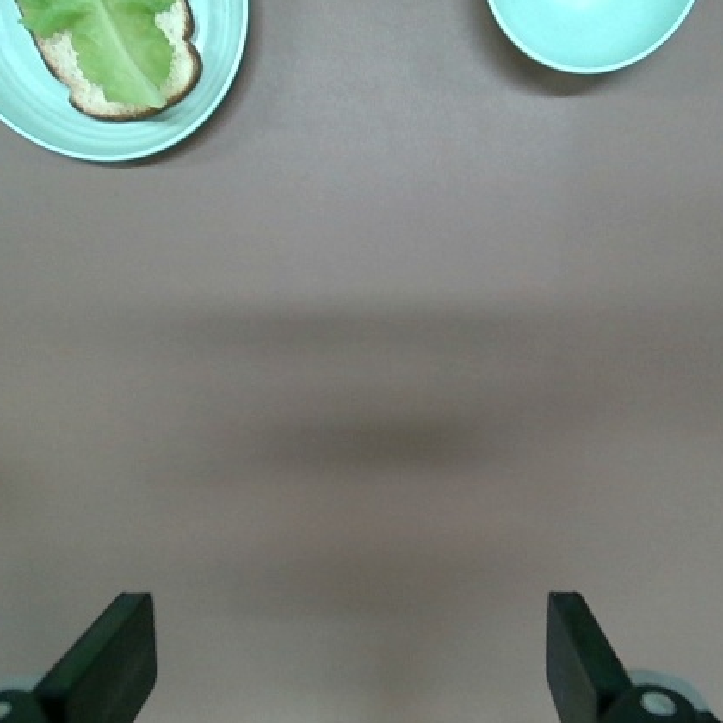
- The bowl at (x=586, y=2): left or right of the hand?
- Right.
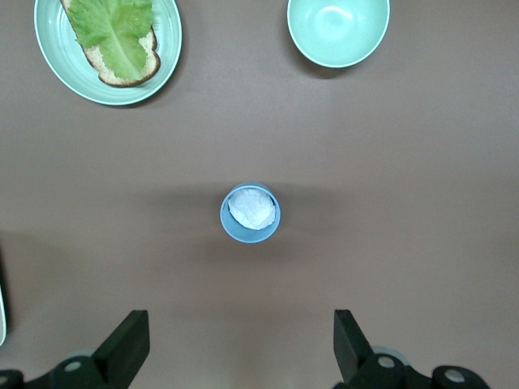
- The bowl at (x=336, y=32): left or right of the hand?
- Right.
